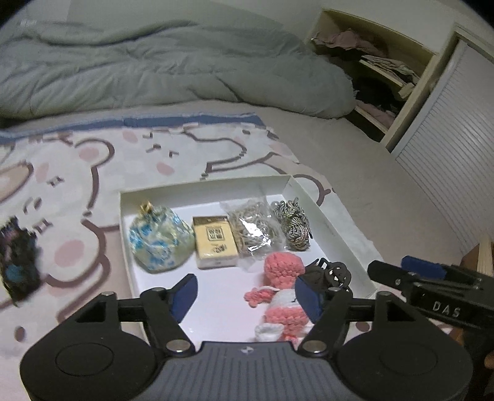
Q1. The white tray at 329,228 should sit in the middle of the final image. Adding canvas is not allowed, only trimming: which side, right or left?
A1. left

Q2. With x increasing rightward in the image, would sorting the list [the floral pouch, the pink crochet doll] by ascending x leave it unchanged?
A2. yes

